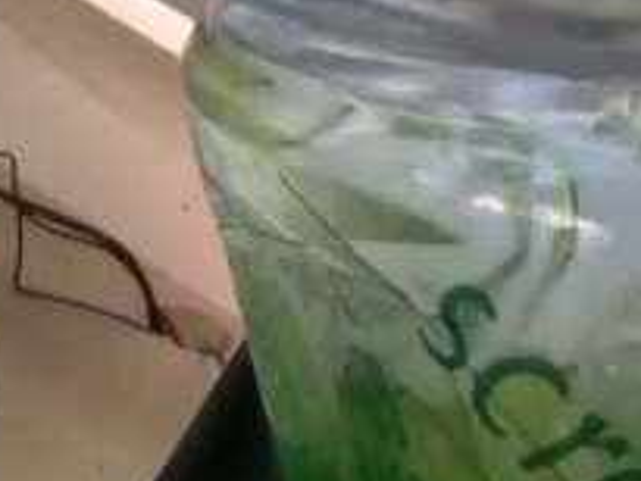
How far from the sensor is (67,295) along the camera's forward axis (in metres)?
0.573

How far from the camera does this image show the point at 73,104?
637 millimetres

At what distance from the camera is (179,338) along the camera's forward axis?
57.7 cm

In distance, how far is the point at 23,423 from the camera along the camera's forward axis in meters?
0.465

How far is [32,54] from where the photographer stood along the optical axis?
0.642 metres

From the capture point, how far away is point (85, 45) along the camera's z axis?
623mm

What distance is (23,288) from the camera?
563 mm

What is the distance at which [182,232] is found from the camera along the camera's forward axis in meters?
0.620

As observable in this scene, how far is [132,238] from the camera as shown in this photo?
0.637 meters
